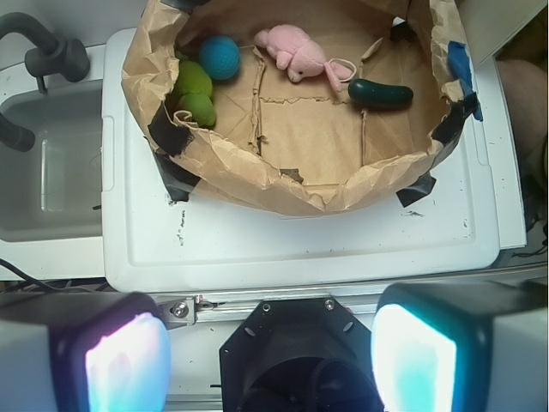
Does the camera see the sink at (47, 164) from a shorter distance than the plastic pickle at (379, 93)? No.
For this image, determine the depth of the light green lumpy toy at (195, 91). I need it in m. Roughly 0.268 m from the viewpoint.
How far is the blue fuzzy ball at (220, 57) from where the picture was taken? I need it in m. About 0.269 m.
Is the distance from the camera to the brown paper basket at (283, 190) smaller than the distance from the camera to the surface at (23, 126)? Yes.
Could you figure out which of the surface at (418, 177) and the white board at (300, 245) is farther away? The farther one is the white board at (300, 245).
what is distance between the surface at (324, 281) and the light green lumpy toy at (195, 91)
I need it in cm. Roughly 22.3 cm in a straight line.
